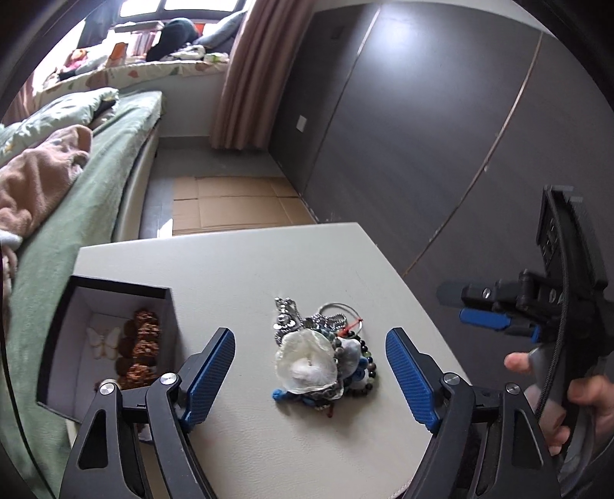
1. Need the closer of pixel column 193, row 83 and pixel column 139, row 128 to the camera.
Pixel column 139, row 128
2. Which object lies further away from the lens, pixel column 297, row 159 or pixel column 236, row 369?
Pixel column 297, row 159
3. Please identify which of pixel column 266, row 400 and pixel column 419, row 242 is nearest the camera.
Pixel column 266, row 400
